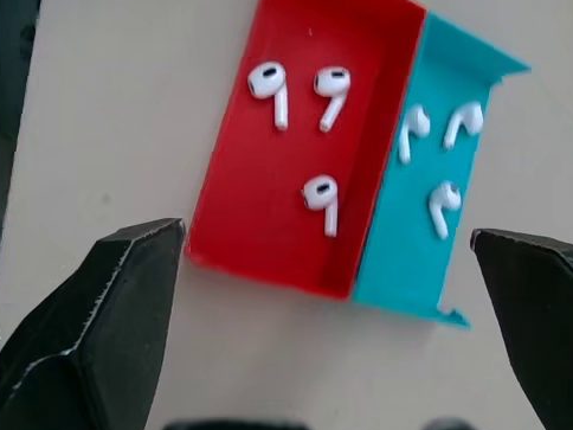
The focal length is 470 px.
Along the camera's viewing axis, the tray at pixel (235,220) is 22.6 cm out.
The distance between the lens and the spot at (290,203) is 23.5 cm.
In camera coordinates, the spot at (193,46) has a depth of 22.0 cm.
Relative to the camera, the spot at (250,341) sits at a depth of 23.2 cm.
